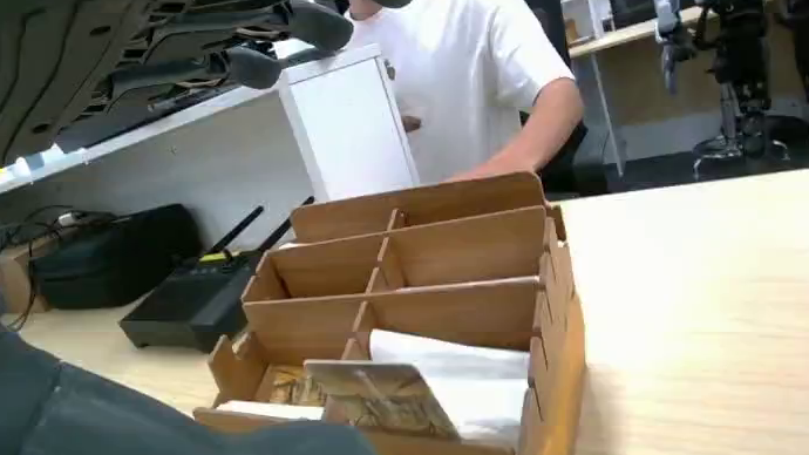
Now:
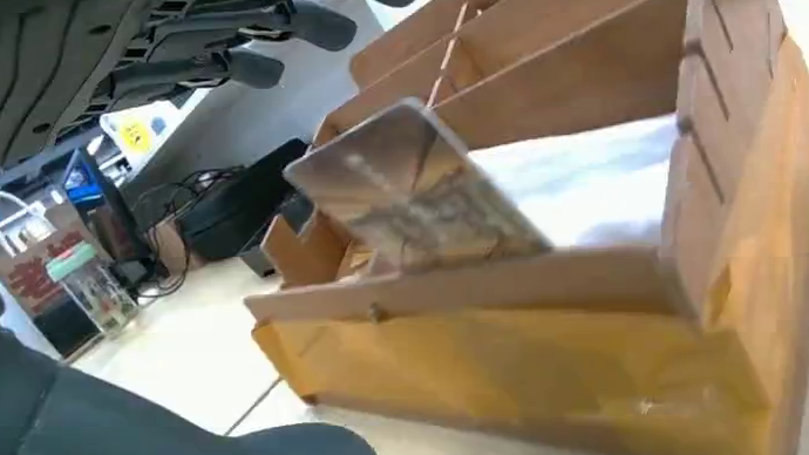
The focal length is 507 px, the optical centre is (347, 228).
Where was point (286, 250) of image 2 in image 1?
[225, 364]
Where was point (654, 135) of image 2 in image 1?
[507, 360]
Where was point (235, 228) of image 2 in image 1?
[105, 283]
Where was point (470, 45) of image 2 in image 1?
[397, 243]
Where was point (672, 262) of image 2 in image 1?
out of view
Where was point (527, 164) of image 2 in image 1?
[433, 355]
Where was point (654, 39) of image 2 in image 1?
[516, 304]
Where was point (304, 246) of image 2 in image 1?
[239, 364]
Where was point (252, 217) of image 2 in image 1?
[127, 278]
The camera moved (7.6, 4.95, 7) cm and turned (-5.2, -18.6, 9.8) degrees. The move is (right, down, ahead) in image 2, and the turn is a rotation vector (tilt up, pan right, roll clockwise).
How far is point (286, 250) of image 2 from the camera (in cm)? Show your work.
Same point in image 1: (225, 364)
Lens distortion: small
Without the rotation = (225, 364) rotated by (5.2, 18.6, -9.8) degrees = (412, 318)
Shift in x = 412 - 286 = 126 px
Pixels from centre = 412 - 347 = 65 px
Depth = (focal length × move right - pixels from centre × move ahead) / shift = (507 × 7.6 - 65 × 7) / 126 = (3853.2 - 455) / 126 = 3398.2 / 126 = 27.0 cm
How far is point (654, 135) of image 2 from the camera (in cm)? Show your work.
Same point in image 1: (507, 360)
Lens distortion: small
Without the rotation = (507, 360) rotated by (5.2, 18.6, -9.8) degrees = (732, 282)
Shift in y = 282 - 135 = 147 px
Pixels from centre = 282 - 228 = 54 px
Depth = (focal length × move down - pixels from centre × move ahead) / shift = (507 × 4.95 - 54 × 7) / 147 = (2509.65 - 378) / 147 = 2131.65 / 147 = 14.5 cm
